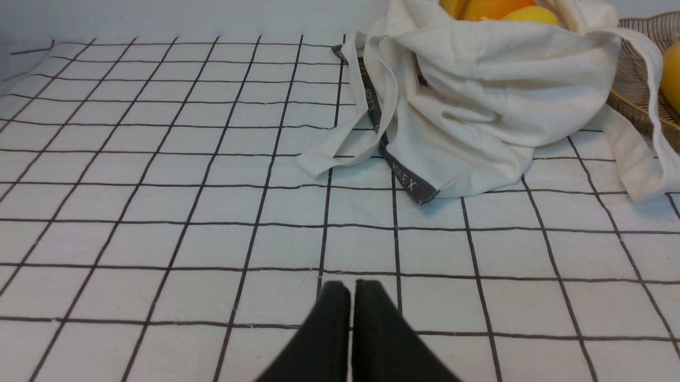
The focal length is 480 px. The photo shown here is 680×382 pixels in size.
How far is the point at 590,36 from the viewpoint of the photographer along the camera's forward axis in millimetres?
342

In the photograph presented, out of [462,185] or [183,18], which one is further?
[183,18]

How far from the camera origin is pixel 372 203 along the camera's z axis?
0.339 meters

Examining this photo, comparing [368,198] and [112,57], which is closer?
[368,198]

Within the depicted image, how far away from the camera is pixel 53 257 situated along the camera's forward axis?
1.004ft

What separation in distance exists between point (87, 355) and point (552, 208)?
300 millimetres

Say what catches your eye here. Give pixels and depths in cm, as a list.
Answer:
- bag (489, 106): 35.5 cm

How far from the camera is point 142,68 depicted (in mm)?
494

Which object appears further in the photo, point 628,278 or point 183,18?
point 183,18

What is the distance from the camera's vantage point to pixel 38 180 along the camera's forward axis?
0.362 metres

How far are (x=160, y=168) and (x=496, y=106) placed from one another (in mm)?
259

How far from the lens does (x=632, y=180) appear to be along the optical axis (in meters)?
0.339

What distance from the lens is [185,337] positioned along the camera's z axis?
10.37 inches

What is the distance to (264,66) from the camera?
1.619ft

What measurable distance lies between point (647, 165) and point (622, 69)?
0.177 metres

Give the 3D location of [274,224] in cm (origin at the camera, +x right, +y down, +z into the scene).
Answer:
(-4.6, 1.9, 32.5)

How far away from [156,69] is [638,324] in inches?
18.28

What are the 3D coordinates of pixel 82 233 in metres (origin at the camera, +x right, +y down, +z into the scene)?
(-0.173, 0.025, 0.321)
